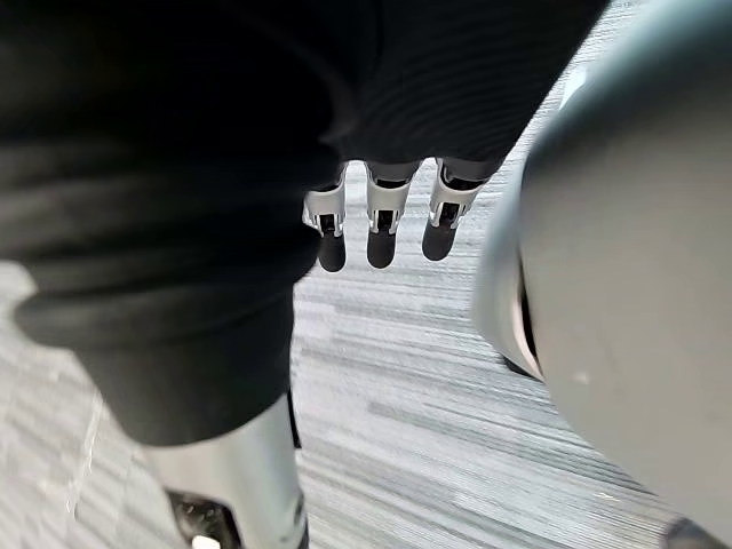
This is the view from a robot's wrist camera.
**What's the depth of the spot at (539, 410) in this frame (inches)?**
19.4

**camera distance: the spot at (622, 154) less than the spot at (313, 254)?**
No

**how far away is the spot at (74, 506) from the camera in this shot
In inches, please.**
40.1

